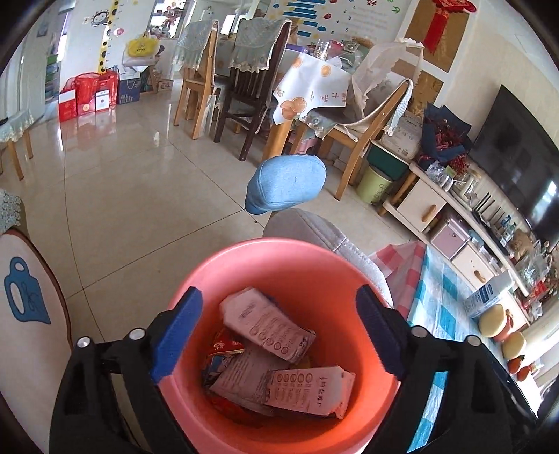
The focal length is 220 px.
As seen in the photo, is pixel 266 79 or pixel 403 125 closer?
pixel 266 79

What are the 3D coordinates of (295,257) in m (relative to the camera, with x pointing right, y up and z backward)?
(0.015, -0.028, -0.229)

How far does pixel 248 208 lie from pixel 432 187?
122.6cm

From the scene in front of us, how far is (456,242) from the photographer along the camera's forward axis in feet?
3.477

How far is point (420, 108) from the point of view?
1.153m

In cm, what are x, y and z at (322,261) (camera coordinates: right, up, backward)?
(4.5, -3.3, -22.9)

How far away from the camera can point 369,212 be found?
4.633 feet

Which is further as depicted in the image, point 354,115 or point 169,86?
point 169,86

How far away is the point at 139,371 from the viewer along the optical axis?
0.045 metres

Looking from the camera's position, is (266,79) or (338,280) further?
(266,79)

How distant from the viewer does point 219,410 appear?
0.197 metres

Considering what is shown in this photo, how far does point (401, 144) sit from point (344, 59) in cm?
69.0

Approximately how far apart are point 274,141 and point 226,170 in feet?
1.093

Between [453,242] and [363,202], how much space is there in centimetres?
72.8

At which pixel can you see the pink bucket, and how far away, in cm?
(280, 258), 22.7 cm

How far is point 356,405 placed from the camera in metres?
0.152

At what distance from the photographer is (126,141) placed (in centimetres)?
116.8

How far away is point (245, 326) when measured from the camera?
0.782ft
